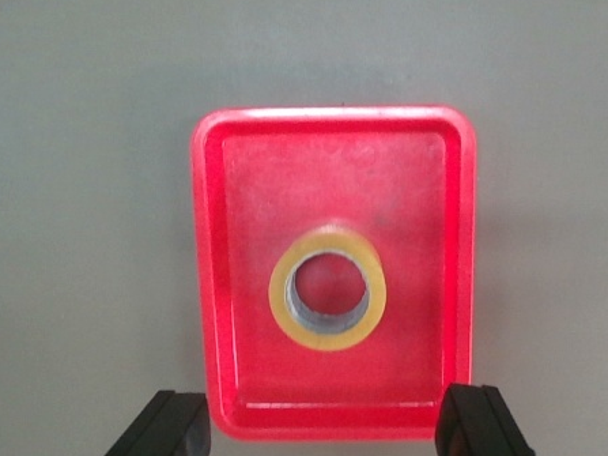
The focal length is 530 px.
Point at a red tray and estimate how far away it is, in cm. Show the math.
Position in the image: (365, 189)
Endpoints: (333, 108), (333, 438)
Size in pixels = 438 - 108 = 330 px
True size: about 33.2 cm
Depth = focal length * true size / size in pixels = 530 * 33.2 / 330 = 53.3 cm
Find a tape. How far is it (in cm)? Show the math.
Position in the image: (317, 331)
Endpoints: (286, 334), (373, 246)
Size in pixels = sqrt((373 - 286)^2 + (334 - 246)^2) = 124 px
True size: about 11.7 cm
Depth = focal length * true size / size in pixels = 530 * 11.7 / 124 = 50.0 cm
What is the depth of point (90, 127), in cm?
51.8
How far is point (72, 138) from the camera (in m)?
0.52
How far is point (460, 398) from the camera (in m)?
0.17
